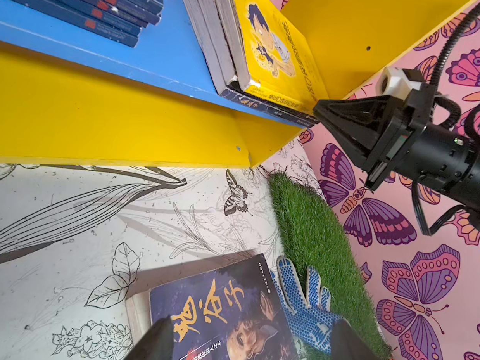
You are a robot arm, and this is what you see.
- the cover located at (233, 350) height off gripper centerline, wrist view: 205 mm down
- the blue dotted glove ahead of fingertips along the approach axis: 206 mm
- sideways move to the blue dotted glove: 94 mm right
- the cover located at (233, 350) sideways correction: 18 mm left
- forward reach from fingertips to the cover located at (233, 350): 128 mm
